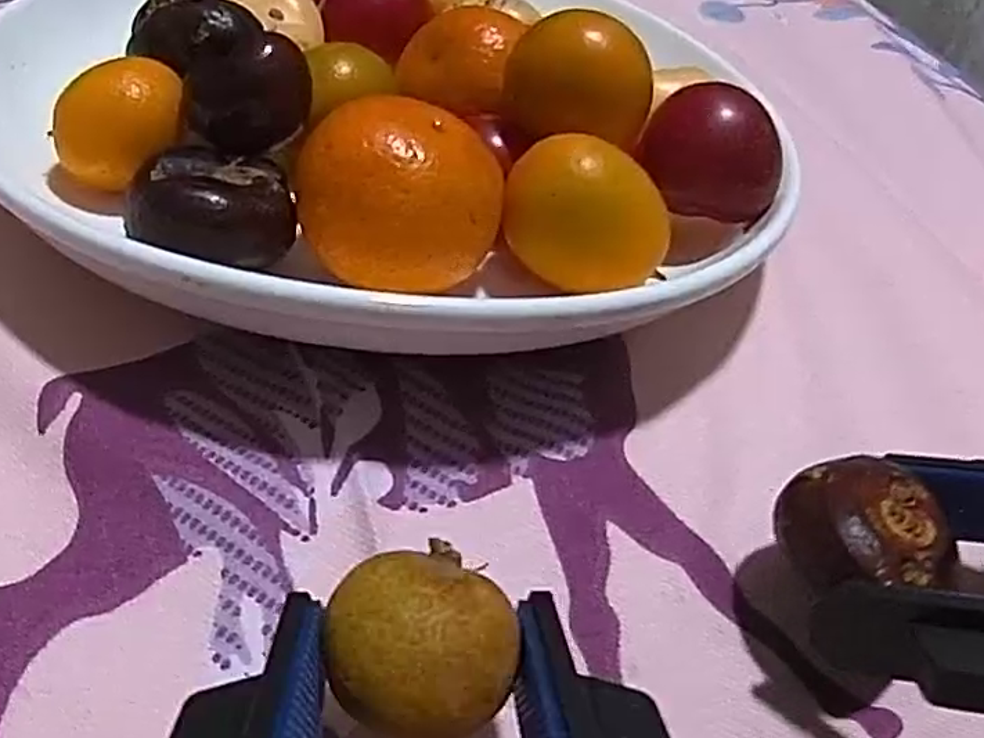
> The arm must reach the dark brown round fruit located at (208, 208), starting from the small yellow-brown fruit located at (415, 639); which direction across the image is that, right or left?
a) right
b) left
b) left
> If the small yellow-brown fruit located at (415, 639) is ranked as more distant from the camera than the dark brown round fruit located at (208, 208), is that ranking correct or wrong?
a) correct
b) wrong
b) wrong
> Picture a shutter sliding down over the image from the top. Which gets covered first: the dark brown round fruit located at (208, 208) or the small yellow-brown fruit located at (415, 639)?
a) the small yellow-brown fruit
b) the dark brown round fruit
b) the dark brown round fruit
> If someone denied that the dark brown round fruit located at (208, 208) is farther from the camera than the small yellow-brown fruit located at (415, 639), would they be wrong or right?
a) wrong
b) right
a) wrong
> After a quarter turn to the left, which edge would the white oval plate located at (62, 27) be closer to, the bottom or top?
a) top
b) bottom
b) bottom
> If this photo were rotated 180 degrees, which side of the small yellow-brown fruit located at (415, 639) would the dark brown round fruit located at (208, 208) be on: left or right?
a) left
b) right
b) right
